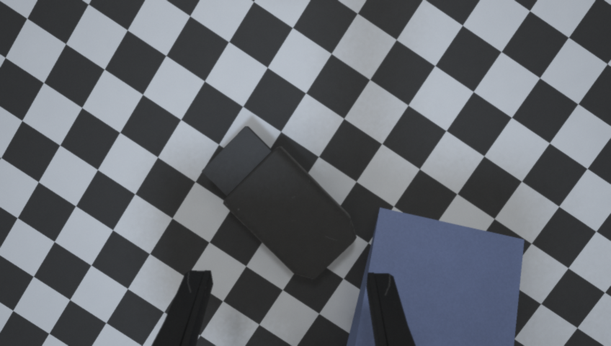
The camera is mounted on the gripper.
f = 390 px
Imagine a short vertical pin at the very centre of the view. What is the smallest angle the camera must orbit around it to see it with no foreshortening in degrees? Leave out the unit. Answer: 84
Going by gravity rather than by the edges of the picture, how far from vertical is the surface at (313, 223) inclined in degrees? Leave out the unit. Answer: 90
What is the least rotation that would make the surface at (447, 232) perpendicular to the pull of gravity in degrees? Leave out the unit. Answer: 18
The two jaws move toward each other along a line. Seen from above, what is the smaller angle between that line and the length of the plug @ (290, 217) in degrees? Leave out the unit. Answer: 45
